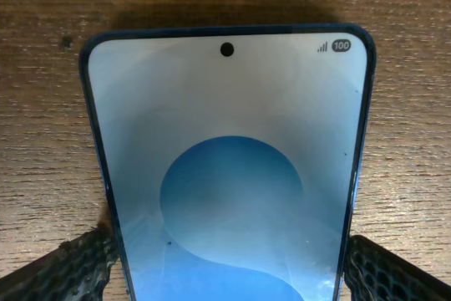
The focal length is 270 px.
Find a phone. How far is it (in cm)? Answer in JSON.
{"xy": [228, 105], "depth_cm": 7.2}
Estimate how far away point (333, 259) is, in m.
0.091
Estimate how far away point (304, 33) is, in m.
0.066
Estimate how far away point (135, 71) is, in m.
0.069
